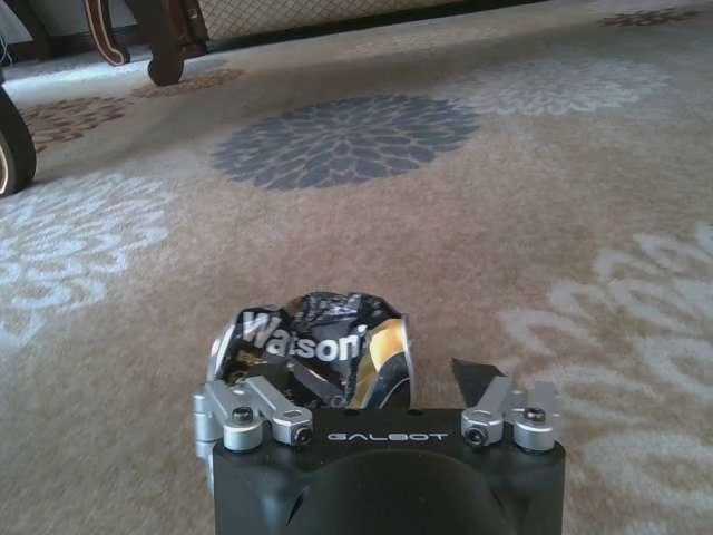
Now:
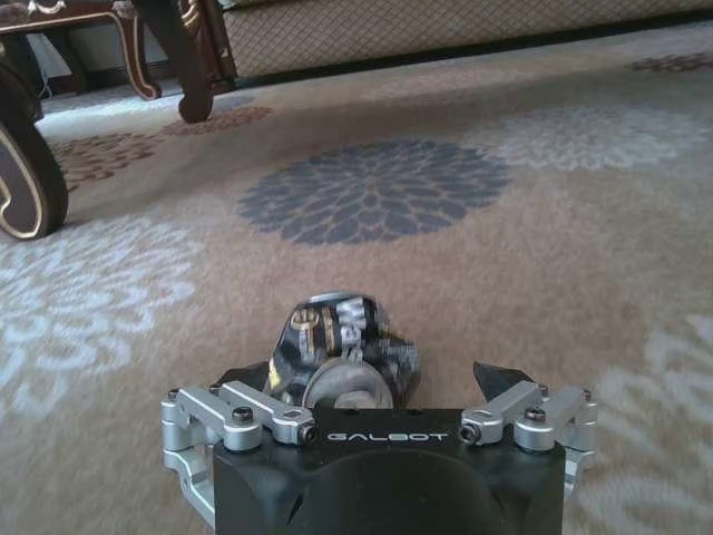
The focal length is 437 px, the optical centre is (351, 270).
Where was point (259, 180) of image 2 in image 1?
[231, 135]
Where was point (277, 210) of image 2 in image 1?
[250, 161]
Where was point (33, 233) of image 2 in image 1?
[2, 191]
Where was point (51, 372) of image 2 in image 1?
[27, 311]
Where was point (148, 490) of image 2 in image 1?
[126, 401]
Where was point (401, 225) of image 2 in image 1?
[371, 169]
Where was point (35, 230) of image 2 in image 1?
[2, 188]
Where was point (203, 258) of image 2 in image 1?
[176, 205]
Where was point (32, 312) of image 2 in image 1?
[5, 260]
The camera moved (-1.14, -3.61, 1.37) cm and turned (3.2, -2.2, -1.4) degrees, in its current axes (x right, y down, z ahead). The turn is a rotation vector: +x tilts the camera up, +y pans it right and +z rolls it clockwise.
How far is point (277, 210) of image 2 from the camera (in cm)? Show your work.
In image 1: (250, 161)
Lens distortion: small
Without the rotation = (250, 161) rotated by (-3.2, 2.2, 1.4) degrees = (271, 185)
Shift in y = 185 − 210 = -25 px
Pixels from centre = 185 − 270 = -85 px
Depth = (focal length × move down − pixels from centre × move ahead) ÷ shift = (437 × (-3.61) − (-85) × 1.37) ÷ (-25) = (-1577.57 − (-116.45)) ÷ (-25) = -1461.12 ÷ (-25) = 58.4 cm
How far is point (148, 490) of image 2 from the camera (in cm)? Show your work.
In image 1: (126, 401)
Lens distortion: small
Without the rotation = (126, 401) rotated by (-3.2, 2.2, 1.4) degrees = (140, 420)
Shift in y = 420 − 490 = -70 px
Pixels from centre = 420 − 270 = 150 px
Depth = (focal length × move down − pixels from centre × move ahead) ÷ shift = (437 × (-3.61) − 150 × 1.37) ÷ (-70) = (-1577.57 − 205.5) ÷ (-70) = -1783.07 ÷ (-70) = 25.5 cm
